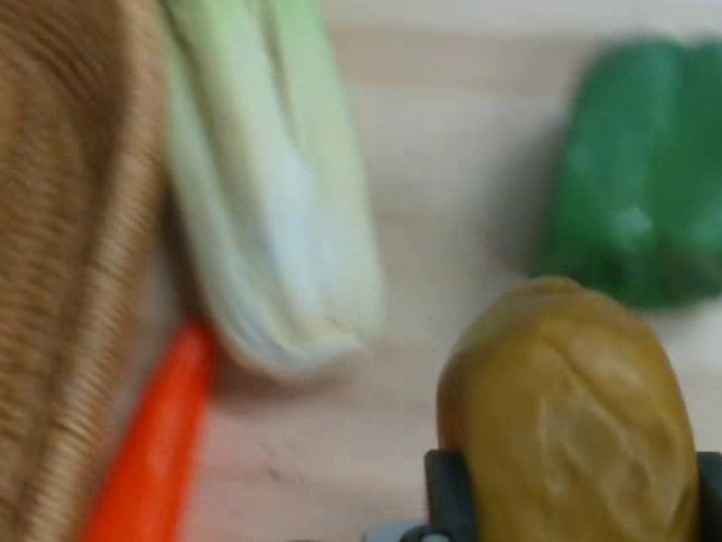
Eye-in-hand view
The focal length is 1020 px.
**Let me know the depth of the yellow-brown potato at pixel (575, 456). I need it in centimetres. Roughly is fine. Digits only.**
16

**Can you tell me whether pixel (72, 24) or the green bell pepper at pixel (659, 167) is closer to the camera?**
green bell pepper at pixel (659, 167)

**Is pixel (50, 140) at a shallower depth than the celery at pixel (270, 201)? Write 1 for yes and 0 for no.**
0

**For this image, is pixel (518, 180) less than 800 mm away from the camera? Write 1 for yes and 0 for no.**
1

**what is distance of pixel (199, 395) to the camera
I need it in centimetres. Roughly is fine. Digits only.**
33

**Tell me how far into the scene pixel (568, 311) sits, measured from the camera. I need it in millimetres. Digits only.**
181

